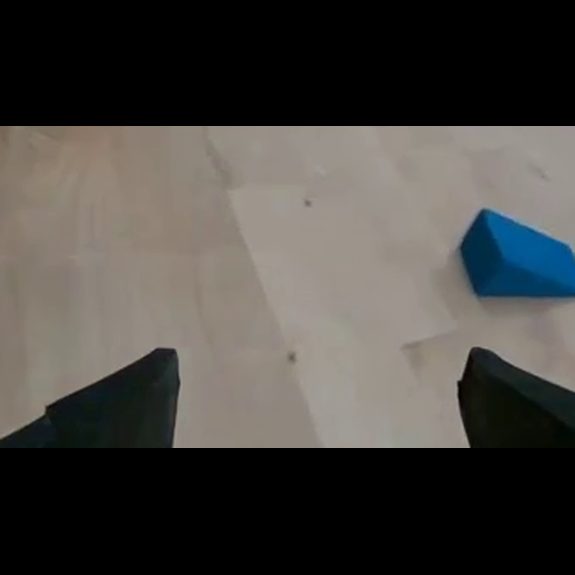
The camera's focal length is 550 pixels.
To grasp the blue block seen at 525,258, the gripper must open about 33 mm.
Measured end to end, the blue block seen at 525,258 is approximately 53 mm.
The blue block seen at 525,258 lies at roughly 233 mm from the camera.
